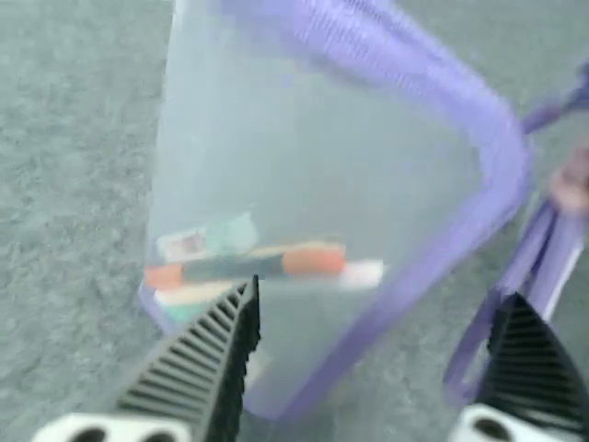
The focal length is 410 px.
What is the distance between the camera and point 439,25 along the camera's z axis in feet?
1.562

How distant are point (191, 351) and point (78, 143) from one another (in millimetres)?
280

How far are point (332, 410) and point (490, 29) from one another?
1.519 ft

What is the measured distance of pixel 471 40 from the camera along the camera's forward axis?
0.473m

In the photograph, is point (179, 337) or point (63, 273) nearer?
point (179, 337)

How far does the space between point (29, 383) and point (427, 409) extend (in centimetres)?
23.6

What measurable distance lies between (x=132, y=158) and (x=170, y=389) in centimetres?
26.8

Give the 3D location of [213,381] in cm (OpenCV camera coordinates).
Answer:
(-1.6, 3.3, 8.6)

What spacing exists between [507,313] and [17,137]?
1.113 feet

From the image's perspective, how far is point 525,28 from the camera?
50.6 centimetres

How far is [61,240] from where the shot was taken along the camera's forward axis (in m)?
0.276

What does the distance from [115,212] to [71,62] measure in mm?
156

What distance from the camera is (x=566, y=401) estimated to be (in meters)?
0.079

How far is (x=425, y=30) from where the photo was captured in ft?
1.531

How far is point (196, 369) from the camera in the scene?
0.277 feet

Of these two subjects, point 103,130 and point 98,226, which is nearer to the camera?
point 98,226

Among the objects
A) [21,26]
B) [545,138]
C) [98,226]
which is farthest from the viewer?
[545,138]

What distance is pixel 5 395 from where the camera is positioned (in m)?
0.226

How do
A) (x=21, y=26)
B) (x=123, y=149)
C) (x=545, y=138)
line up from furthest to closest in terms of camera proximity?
(x=545, y=138)
(x=21, y=26)
(x=123, y=149)

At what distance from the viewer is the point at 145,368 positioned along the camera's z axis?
0.278ft

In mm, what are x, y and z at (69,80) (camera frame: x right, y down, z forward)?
(-184, -116, 344)

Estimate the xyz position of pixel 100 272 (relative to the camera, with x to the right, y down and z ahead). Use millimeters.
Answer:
(-124, 33, 270)

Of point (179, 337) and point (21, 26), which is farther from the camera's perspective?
point (21, 26)
